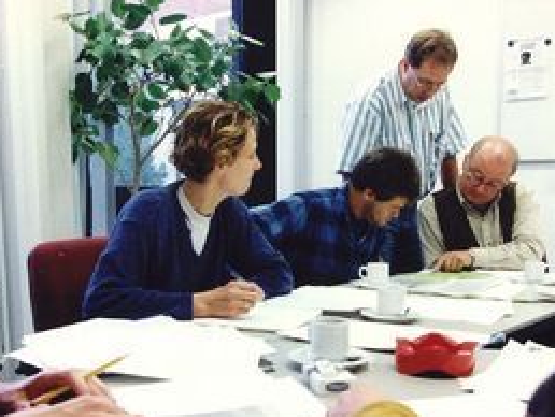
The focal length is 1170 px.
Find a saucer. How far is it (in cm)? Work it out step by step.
Position in the image: (343, 364)
Opposite edges: (289, 355), (368, 360)
Span in pixels = √((368 − 289)² + (360 − 355)²) = 79 px
Real span ≈ 14.0 cm
Depth = focal length × real span / span in pixels = 1170 × 14.0 / 79 = 207.3 cm
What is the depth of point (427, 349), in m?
1.946
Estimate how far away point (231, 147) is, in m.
2.797
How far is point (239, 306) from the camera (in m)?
2.477
